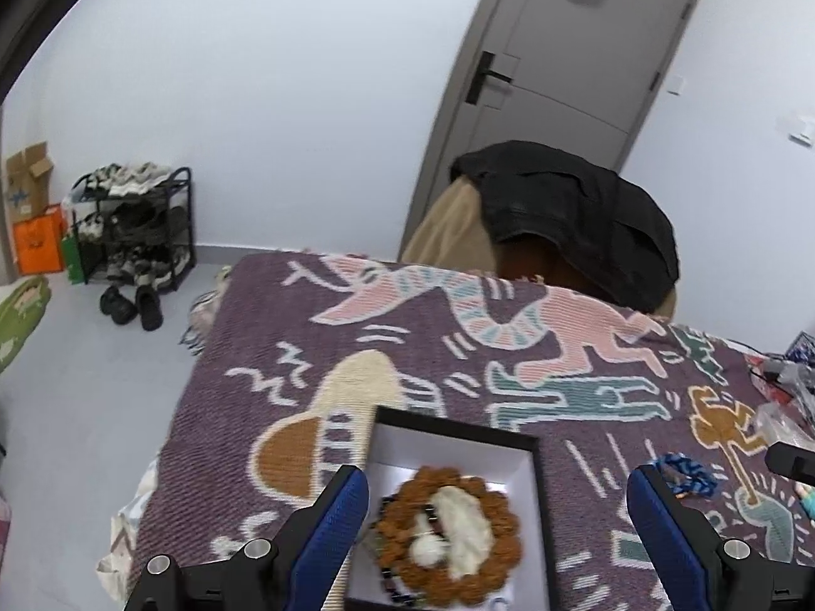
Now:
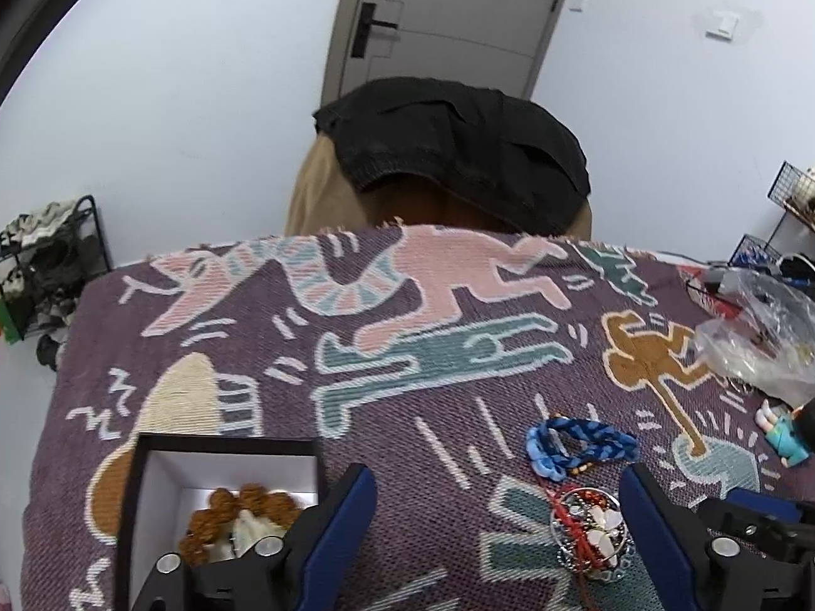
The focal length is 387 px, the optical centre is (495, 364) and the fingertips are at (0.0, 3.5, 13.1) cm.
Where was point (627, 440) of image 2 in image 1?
[712, 480]
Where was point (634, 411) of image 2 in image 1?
[710, 464]
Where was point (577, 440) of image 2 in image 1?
[680, 473]
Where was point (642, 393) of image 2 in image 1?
[716, 452]
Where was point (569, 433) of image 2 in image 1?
[676, 467]
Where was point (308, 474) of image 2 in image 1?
[525, 466]
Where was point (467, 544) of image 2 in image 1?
[603, 537]
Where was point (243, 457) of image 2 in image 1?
[468, 443]
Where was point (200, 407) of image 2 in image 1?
[386, 397]
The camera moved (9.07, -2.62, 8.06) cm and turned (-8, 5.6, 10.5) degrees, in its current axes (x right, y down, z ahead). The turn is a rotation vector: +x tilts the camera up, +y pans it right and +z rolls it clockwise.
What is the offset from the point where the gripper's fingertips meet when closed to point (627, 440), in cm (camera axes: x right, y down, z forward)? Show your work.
Same point in image 1: (712, 480)
Lens distortion: too large to triangulate
Estimated depth ~ 25.9 cm
Right of the camera ~ 9.4 cm
Down from the camera ~ 5.4 cm
From the fingertips = (right, down, depth) - fingertips = (9.4, 5.4, 25.9) - (0.0, 3.5, 13.1) = (9.4, 1.9, 12.8) cm
Between the fingers? no
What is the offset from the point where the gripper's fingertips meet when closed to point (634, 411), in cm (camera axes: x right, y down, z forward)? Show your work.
Same point in image 1: (710, 464)
Lens distortion: too large to triangulate
Estimated depth ~ 32.0 cm
Right of the camera ~ 12.2 cm
Down from the camera ~ 4.1 cm
From the fingertips = (right, down, depth) - fingertips = (12.2, 4.1, 32.0) - (0.0, 3.5, 13.1) = (12.2, 0.6, 18.9) cm
Between the fingers? no
